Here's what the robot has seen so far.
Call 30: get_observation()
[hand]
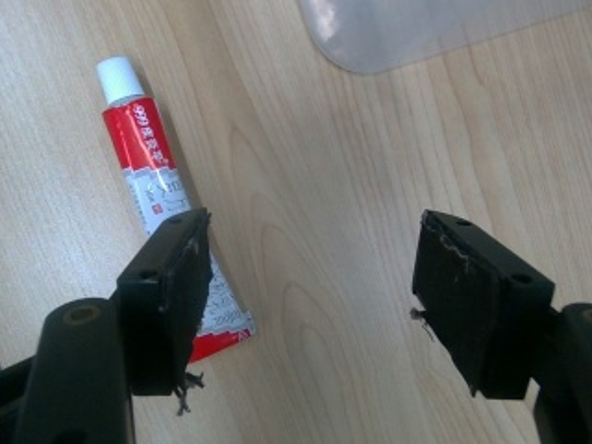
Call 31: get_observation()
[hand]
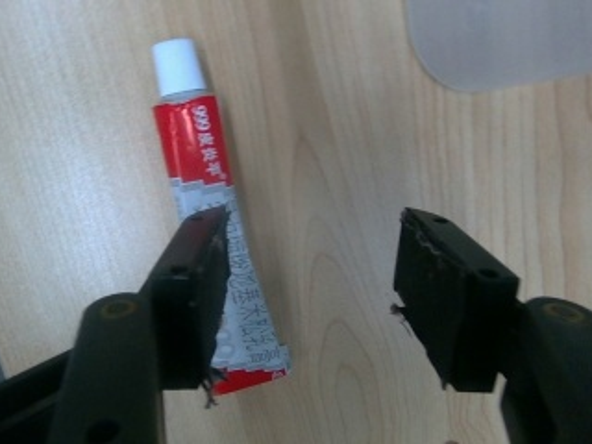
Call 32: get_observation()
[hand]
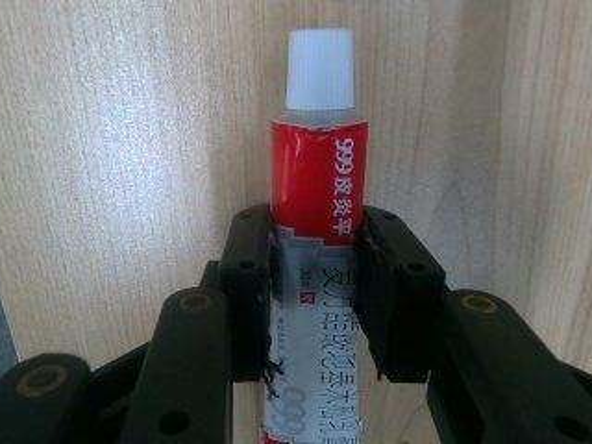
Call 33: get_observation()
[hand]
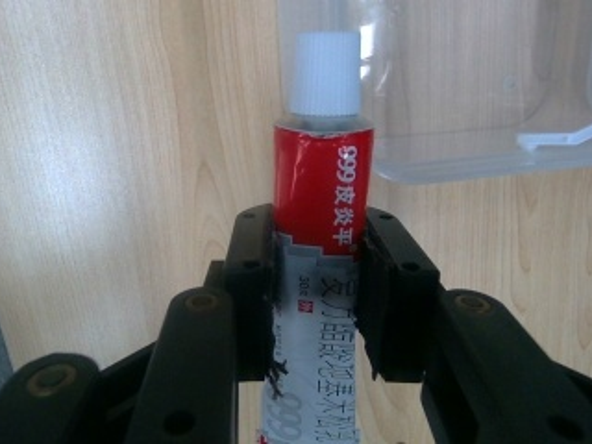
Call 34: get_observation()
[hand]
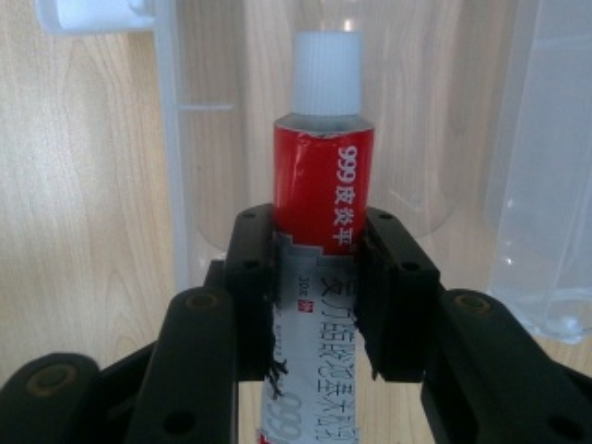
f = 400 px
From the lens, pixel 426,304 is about 77 millimetres away.
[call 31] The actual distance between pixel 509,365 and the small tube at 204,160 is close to 97 millimetres.
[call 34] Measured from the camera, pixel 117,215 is 228 millimetres away.
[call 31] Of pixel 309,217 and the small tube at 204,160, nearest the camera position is the small tube at 204,160.
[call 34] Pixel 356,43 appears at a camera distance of 85 millimetres.
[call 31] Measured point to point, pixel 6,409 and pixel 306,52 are 136 millimetres apart.
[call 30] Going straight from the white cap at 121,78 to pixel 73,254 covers 76 millimetres.
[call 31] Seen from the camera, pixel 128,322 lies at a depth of 65 millimetres.
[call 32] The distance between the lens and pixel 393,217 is 95 millimetres.
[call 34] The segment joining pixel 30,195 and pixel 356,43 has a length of 205 millimetres.
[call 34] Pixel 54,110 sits 203 millimetres from the camera.
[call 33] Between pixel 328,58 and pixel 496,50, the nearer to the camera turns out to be pixel 328,58.
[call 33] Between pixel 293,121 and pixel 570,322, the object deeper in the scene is pixel 570,322.
